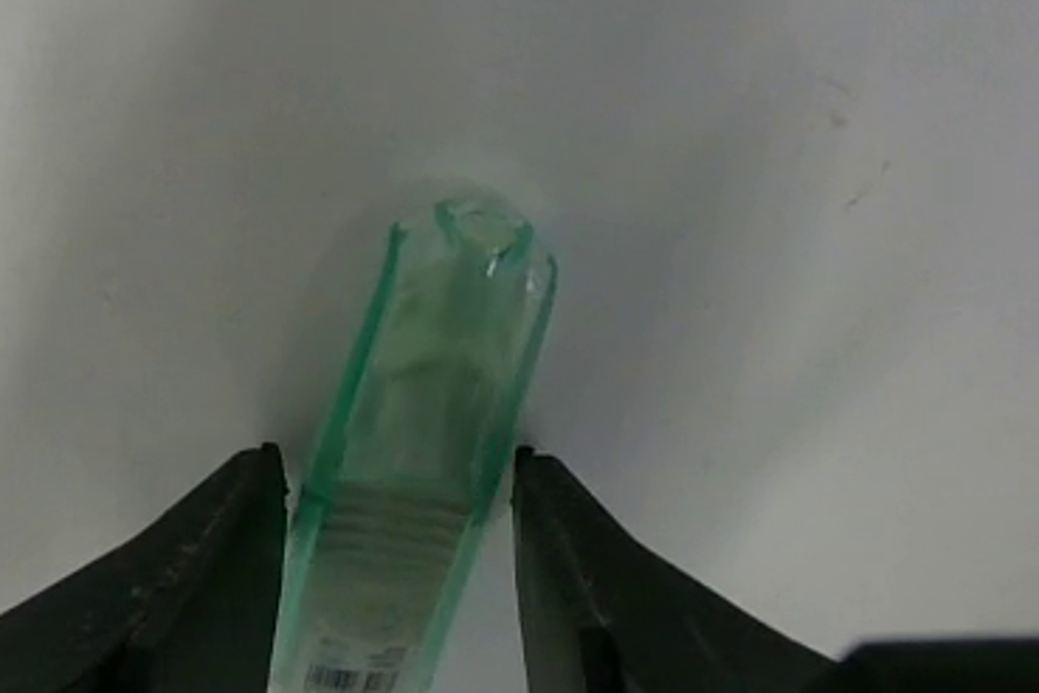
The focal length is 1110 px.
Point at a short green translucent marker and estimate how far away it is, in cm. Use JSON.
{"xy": [420, 454], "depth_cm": 13.8}
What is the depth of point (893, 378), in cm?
13.8
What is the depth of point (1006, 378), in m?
0.138
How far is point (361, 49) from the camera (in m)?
0.114
